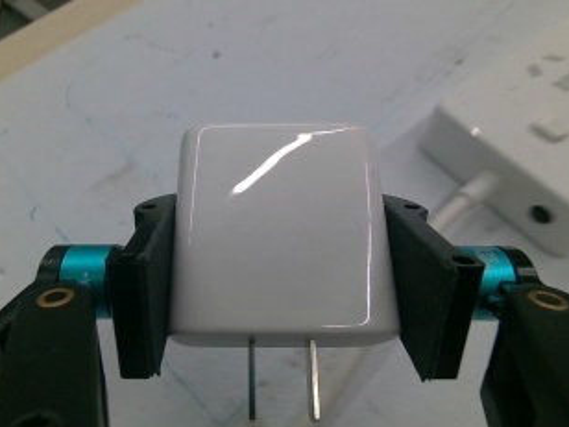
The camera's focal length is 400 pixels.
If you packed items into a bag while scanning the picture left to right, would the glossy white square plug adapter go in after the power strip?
no
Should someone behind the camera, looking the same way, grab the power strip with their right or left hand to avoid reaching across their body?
right
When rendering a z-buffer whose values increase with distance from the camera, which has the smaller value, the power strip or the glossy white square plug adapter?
the glossy white square plug adapter
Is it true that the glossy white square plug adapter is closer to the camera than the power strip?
yes
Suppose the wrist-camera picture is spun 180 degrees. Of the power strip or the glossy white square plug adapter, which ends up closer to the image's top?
the glossy white square plug adapter
